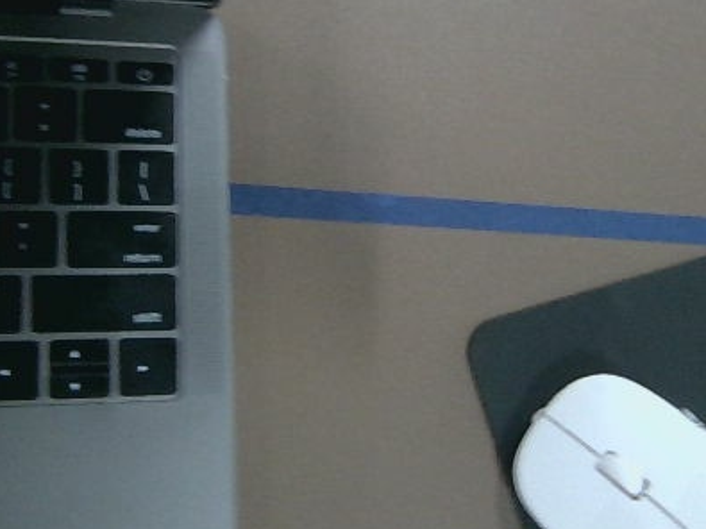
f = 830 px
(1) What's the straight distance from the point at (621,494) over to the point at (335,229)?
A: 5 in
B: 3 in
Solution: A
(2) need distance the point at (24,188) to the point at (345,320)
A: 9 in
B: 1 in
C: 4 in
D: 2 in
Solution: C
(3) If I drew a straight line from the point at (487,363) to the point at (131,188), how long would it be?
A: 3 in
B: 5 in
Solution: B
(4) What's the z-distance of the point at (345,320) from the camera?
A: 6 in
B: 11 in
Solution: B
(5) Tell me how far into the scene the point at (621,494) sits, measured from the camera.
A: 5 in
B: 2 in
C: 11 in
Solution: C
